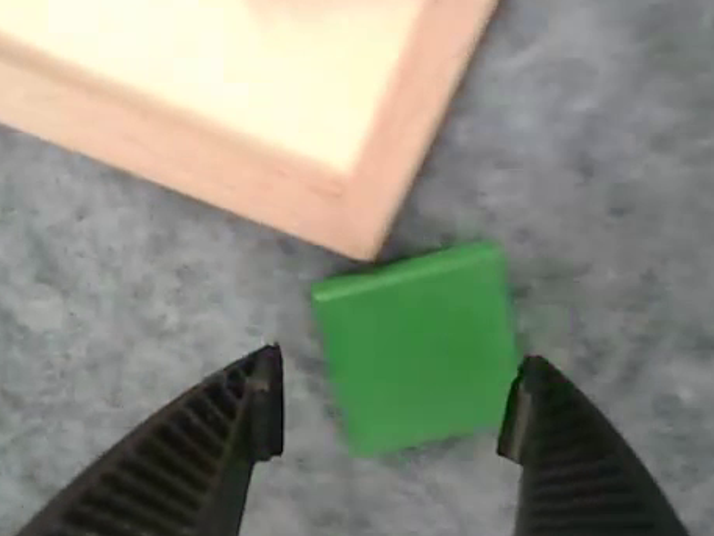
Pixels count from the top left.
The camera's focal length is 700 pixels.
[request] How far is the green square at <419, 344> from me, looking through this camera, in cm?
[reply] 12.8 cm
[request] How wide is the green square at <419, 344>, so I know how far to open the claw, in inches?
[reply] 1.4 in
